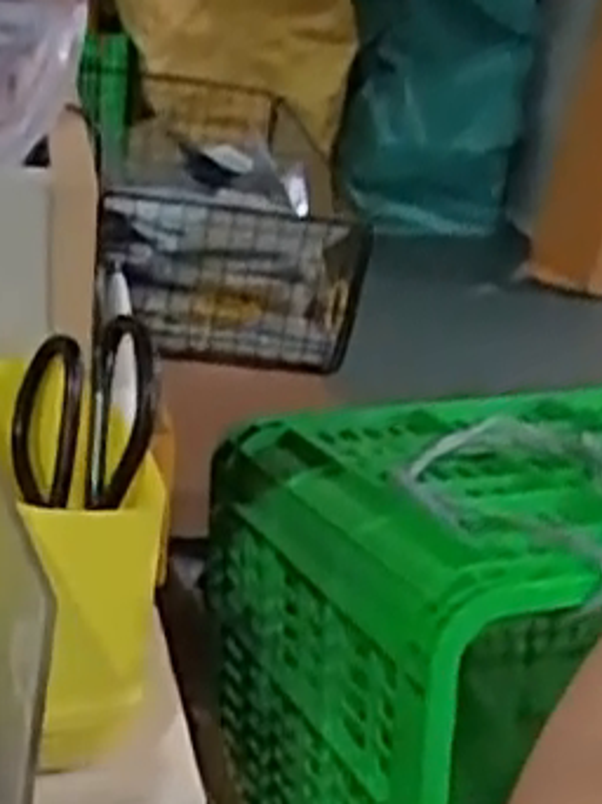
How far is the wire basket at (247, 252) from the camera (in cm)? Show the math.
Edges: (237, 88), (240, 367)
True size ~ 15.8 cm
Size in pixels = sqrt((240 - 237)**2 + (367 - 88)**2) = 279 px
Focal length ~ 1430 px
Depth = focal length * true size / size in pixels = 1430 * 15.8 / 279 = 81.0 cm
